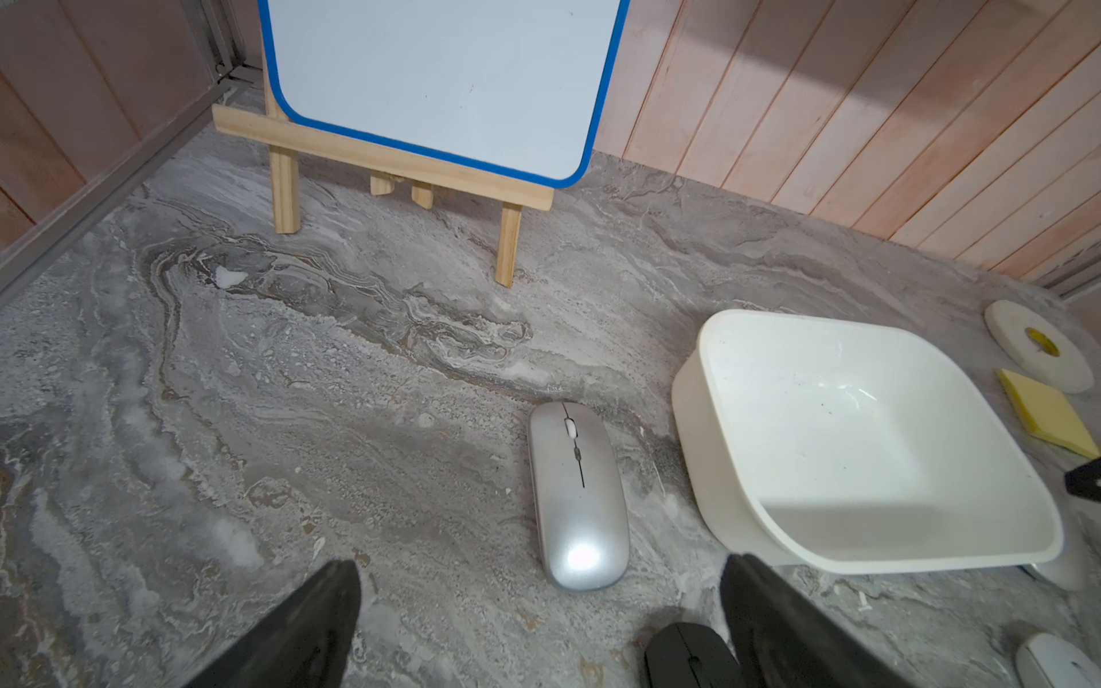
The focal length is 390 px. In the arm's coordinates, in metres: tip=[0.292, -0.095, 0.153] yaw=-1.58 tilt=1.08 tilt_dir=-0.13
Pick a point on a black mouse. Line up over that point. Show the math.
Black mouse: pixel (690, 657)
Where the gripper would land: (483, 605)
Offset right in the picture ≈ 0.107 m
Offset up in the picture ≈ -0.022 m
Picture right, in the arm's axes = (cos(yaw), sin(yaw)) = (cos(-1.58), sin(-1.58)) = (-0.009, -1.000)
Picture up, in the arm's axes = (-sin(yaw), cos(yaw)) = (1.000, -0.009)
Move = offset right · picture right + offset up · picture up = 0.107 · (-0.009, -1.000) + (-0.022) · (1.000, -0.009) = (-0.023, -0.107) m
Target = tip + move = (0.292, -0.095) + (-0.023, -0.107) = (0.269, -0.202) m
Distance to move = √((-0.023)² + (-0.107)²) = 0.109 m
Already lined up (within 0.02 m)? 0.109 ≥ 0.02, so no
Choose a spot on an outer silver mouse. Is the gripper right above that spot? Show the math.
Outer silver mouse: pixel (575, 471)
Where the gripper would land: (483, 605)
Offset right in the picture ≈ 0.047 m
Offset up in the picture ≈ 0.064 m
Picture right, in the arm's axes = (cos(yaw), sin(yaw)) = (cos(-1.58), sin(-1.58)) = (-0.009, -1.000)
Picture up, in the arm's axes = (-sin(yaw), cos(yaw)) = (1.000, -0.009)
Move = offset right · picture right + offset up · picture up = 0.047 · (-0.009, -1.000) + 0.064 · (1.000, -0.009) = (0.064, -0.048) m
Target = tip + move = (0.292, -0.095) + (0.064, -0.048) = (0.356, -0.143) m
Distance to move = √(0.064² + (-0.048)²) = 0.080 m
Lined up (within 0.02 m)? 0.080 ≥ 0.02, so no
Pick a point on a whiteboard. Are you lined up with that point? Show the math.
Whiteboard: pixel (476, 82)
Where the gripper would land: (483, 605)
Offset right in the picture ≈ -0.037 m
Offset up in the picture ≈ 0.259 m
Picture right, in the arm's axes = (cos(yaw), sin(yaw)) = (cos(-1.58), sin(-1.58)) = (-0.009, -1.000)
Picture up, in the arm's axes = (-sin(yaw), cos(yaw)) = (1.000, -0.009)
Move = offset right · picture right + offset up · picture up = -0.037 · (-0.009, -1.000) + 0.259 · (1.000, -0.009) = (0.259, 0.035) m
Target = tip + move = (0.292, -0.095) + (0.259, 0.035) = (0.551, -0.060) m
Distance to move = √(0.259² + 0.035²) = 0.261 m
Lined up (within 0.02 m)? 0.261 ≥ 0.02, so no
